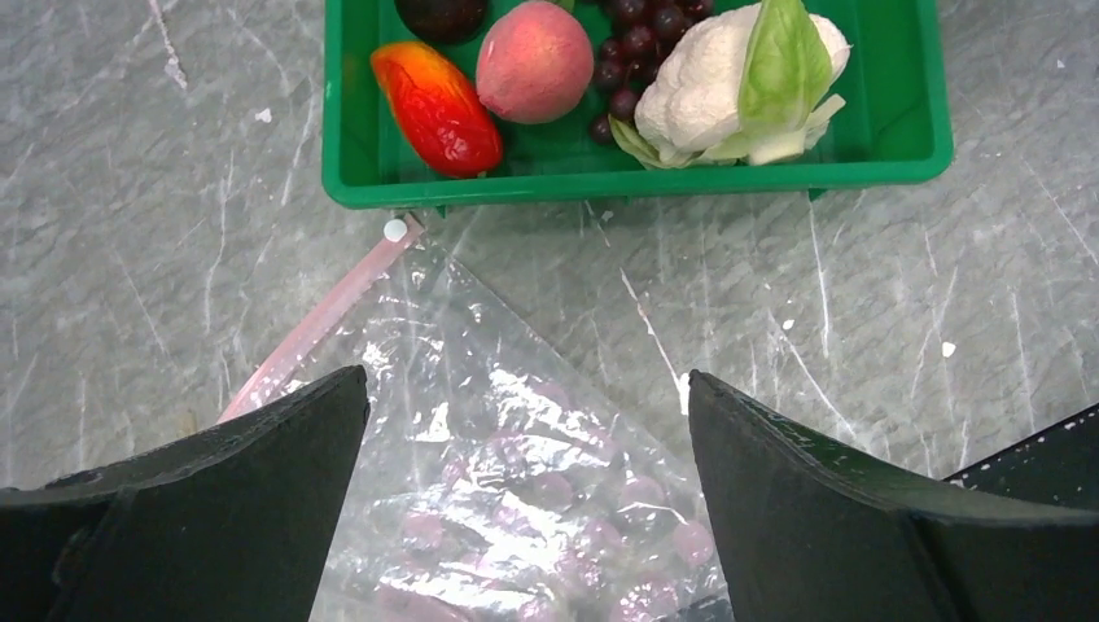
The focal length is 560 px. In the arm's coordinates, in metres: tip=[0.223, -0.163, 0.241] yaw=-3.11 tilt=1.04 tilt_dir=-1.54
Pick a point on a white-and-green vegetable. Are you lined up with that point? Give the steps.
White-and-green vegetable: at (730, 110)
Going straight down, the gripper lands at: (541, 392)
Error right in the picture ≈ 0.098 m
Error up in the picture ≈ 0.143 m
Picture right, in the arm's axes = (cos(yaw), sin(yaw)) = (cos(-3.11), sin(-3.11)) = (-1.000, -0.032)
Picture up, in the arm's axes = (-sin(yaw), cos(yaw)) = (0.032, -1.000)
Move = error right * picture right + error up * picture up = 0.098 * (-1.000, -0.032) + 0.143 * (0.032, -1.000) = (-0.093, -0.146) m
Target = tip + move = (0.223, -0.163) + (-0.093, -0.146) = (0.130, -0.309) m
Distance to move = sqrt((-0.093)^2 + (-0.146)^2) = 0.173 m
Lined up (within 0.02 m)? 0.173 >= 0.02, so no
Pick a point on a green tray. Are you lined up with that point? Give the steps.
Green tray: at (887, 145)
Going straight down, the gripper lands at: (541, 392)
Error right in the picture ≈ 0.224 m
Error up in the picture ≈ 0.160 m
Picture right, in the arm's axes = (cos(yaw), sin(yaw)) = (cos(-3.11), sin(-3.11)) = (-1.000, -0.032)
Picture up, in the arm's axes = (-sin(yaw), cos(yaw)) = (0.032, -1.000)
Move = error right * picture right + error up * picture up = 0.224 * (-1.000, -0.032) + 0.160 * (0.032, -1.000) = (-0.219, -0.167) m
Target = tip + move = (0.223, -0.163) + (-0.219, -0.167) = (0.004, -0.330) m
Distance to move = sqrt((-0.219)^2 + (-0.167)^2) = 0.275 m
Lined up (within 0.02 m)? 0.275 >= 0.02, so no
